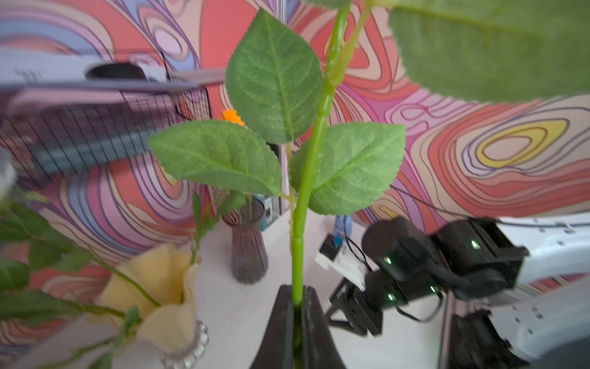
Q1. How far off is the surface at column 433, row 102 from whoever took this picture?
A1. ~0.543 m

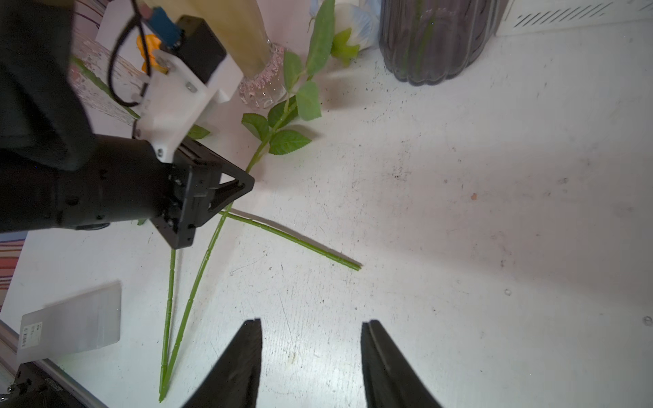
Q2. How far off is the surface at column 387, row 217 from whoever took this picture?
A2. ~0.233 m

